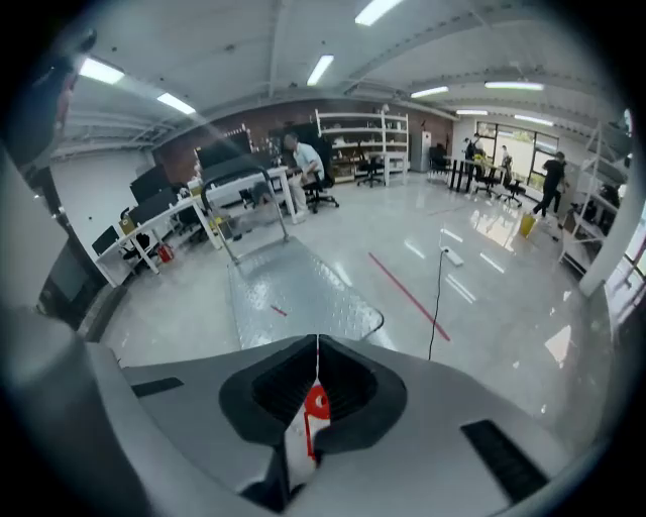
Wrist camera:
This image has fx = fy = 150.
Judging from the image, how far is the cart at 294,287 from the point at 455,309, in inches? Around 39.9 inches.
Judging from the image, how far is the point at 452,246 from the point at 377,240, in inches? Around 29.9 inches.
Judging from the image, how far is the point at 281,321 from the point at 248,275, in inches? Around 18.8 inches.
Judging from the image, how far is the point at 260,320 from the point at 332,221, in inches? Around 59.3 inches.
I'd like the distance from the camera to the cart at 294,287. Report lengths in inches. Around 33.8 inches.
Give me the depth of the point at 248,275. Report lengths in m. Around 1.000 metres.
